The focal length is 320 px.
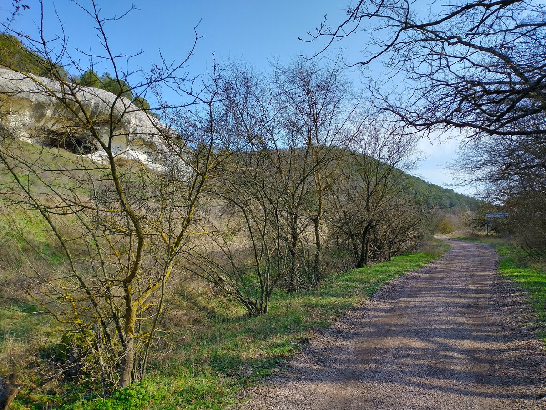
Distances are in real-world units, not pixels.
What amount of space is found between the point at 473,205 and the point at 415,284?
1424 inches

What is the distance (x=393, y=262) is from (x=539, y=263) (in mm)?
6267

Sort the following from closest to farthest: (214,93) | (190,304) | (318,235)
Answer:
(214,93)
(190,304)
(318,235)

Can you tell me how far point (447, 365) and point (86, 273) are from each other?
6.79 m

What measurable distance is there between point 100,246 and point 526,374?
6516 millimetres

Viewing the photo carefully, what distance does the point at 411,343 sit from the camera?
5.90 metres

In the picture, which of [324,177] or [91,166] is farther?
[324,177]

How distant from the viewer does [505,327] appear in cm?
658

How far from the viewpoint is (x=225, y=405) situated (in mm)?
4184

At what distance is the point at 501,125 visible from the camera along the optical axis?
4.53 metres

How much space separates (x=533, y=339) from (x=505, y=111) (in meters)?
4.15

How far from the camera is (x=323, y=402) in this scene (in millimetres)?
4191

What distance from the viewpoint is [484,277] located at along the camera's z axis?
1297cm

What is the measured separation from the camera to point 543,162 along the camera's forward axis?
748 cm

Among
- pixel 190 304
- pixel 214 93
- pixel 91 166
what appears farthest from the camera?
pixel 190 304

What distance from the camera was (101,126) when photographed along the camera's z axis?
4.06 metres

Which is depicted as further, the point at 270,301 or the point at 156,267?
the point at 270,301

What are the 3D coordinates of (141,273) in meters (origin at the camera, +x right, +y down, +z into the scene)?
(-1.93, 1.00, 4.75)

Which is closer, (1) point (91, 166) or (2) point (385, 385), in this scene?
(2) point (385, 385)

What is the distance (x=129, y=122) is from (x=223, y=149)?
4476mm

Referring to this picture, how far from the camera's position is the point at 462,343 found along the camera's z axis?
19.1 ft

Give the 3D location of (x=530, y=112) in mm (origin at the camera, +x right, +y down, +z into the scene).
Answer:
(3452, -1242, 4355)

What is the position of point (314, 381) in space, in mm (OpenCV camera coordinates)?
(609, 2580, 4750)
